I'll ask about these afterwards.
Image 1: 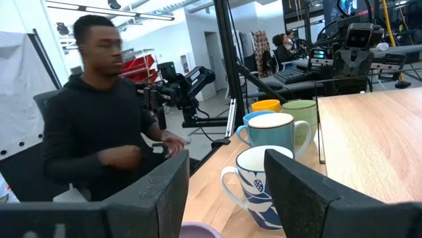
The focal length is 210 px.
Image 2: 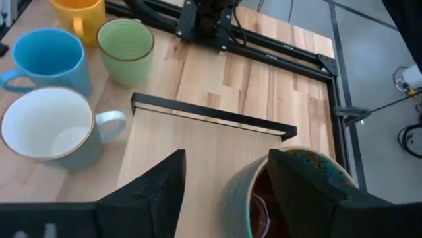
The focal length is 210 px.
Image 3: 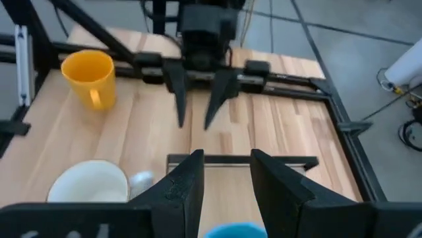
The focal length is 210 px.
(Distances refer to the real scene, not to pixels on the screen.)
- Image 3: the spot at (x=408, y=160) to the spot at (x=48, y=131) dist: 93.4 inches.
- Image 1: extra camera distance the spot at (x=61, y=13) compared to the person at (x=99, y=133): 118.6 inches.
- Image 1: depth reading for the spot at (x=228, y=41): 29.2 inches.
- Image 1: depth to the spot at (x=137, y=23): 187.9 inches.
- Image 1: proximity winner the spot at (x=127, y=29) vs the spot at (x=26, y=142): The spot at (x=26, y=142).
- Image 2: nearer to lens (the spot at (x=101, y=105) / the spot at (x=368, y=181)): The spot at (x=101, y=105).
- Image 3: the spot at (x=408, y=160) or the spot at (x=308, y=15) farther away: The spot at (x=308, y=15).
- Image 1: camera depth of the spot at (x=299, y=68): 52.1 inches.
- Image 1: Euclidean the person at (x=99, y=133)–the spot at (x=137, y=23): 188.1 inches.
